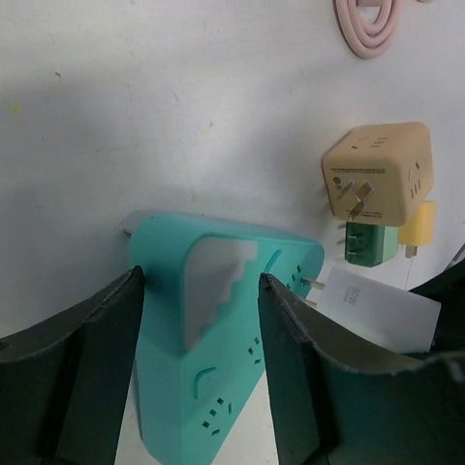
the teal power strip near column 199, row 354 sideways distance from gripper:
Left 1 millimeter
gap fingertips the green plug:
201 millimeters
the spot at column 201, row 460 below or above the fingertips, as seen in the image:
Below
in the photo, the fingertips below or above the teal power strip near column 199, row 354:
Above
